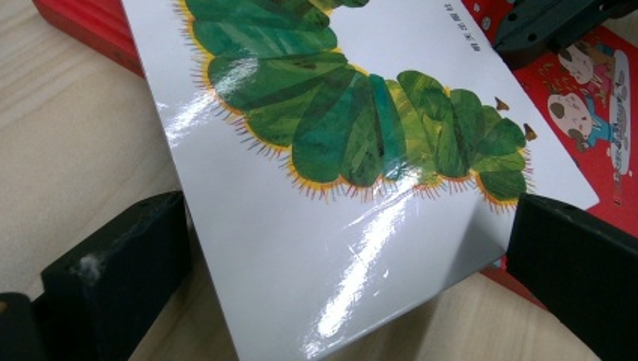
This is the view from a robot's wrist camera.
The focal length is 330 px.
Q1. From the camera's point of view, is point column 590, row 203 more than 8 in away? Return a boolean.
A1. False

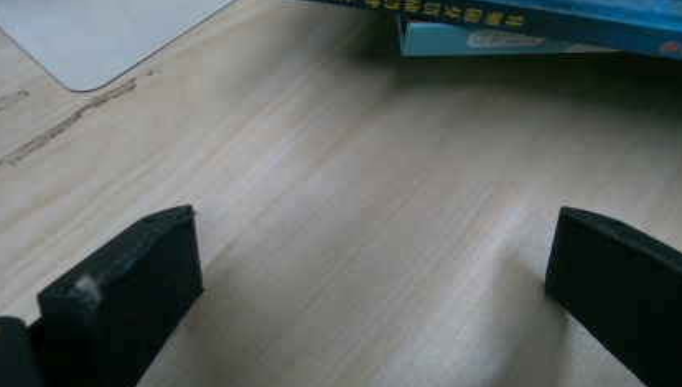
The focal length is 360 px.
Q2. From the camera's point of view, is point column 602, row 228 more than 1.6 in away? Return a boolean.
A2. True

